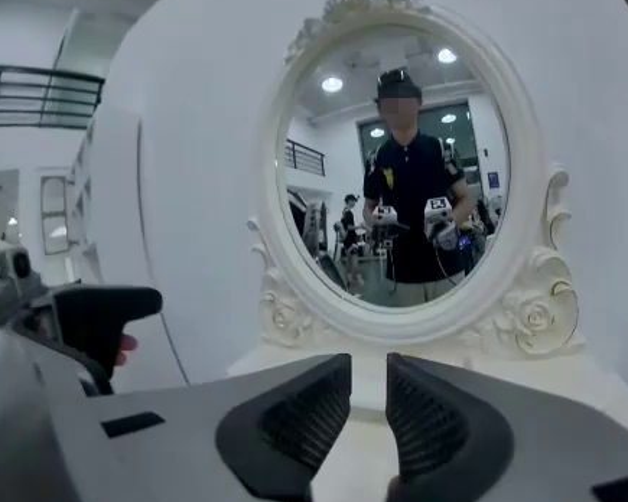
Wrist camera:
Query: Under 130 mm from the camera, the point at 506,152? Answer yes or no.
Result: no
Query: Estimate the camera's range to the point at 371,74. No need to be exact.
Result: approx. 368 mm
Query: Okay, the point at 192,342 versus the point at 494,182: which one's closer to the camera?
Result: the point at 494,182
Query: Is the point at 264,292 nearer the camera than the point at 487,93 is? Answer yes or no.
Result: no
